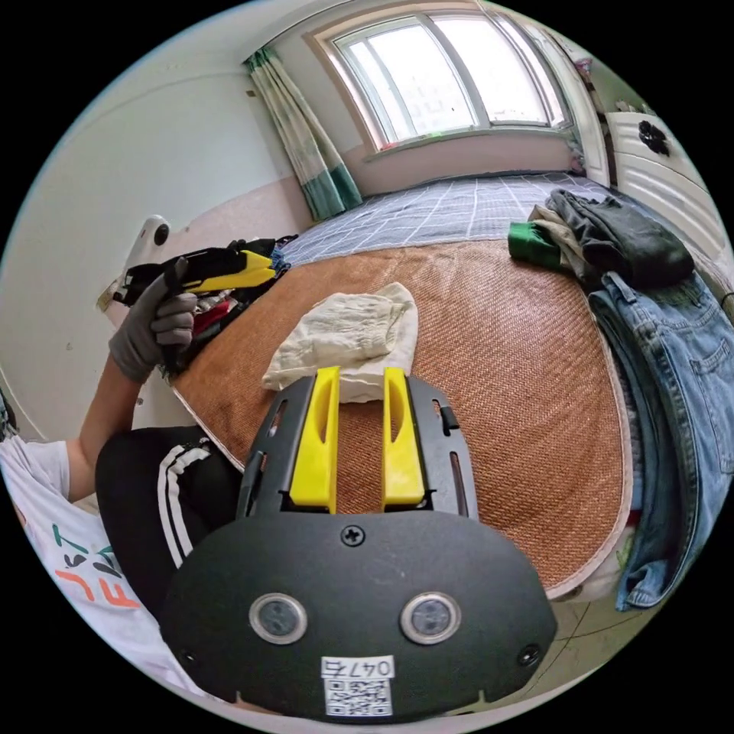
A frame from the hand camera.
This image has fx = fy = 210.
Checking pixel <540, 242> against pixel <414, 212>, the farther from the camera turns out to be pixel <414, 212>.
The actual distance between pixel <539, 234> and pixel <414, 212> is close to 31 in.
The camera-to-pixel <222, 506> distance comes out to 12 in.
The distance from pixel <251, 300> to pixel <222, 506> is 32 in.
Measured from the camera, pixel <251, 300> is 32 in away.
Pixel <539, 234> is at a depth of 14 in.
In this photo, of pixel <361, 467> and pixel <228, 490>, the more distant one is pixel <228, 490>.
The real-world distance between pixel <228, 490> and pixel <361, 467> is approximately 11 in.
